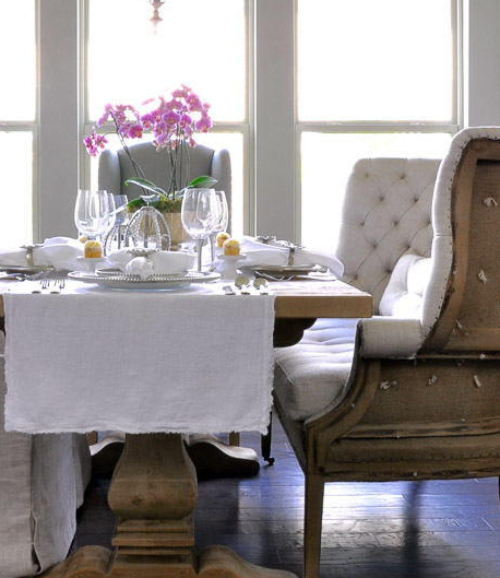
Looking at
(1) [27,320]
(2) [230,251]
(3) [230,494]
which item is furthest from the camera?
(3) [230,494]

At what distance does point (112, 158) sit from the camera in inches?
150

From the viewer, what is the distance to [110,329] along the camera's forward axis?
174 cm

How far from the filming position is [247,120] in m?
4.50

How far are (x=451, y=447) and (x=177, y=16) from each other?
3.11 m

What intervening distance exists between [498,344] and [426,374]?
167 mm

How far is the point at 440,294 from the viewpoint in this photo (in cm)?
188

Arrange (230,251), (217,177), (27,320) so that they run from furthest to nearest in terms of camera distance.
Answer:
1. (217,177)
2. (230,251)
3. (27,320)

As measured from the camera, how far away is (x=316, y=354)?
235 centimetres

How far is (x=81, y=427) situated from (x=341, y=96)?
320cm

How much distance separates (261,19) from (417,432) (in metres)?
2.92

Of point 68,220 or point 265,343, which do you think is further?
point 68,220

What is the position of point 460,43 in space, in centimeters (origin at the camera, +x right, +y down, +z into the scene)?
(110, -129, 458)

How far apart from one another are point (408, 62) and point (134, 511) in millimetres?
3288

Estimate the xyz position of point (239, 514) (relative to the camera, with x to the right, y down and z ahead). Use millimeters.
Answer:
(-34, 659, 2642)

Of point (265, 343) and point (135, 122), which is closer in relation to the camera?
point (265, 343)

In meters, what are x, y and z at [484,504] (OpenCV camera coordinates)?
(0.71, 0.65, 2.79)

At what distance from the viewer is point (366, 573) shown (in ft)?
7.40

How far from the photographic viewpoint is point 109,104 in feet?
7.68

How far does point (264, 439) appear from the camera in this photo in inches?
129

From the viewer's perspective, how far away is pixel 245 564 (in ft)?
6.91

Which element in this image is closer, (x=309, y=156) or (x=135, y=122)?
(x=135, y=122)

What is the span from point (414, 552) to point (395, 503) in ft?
1.32
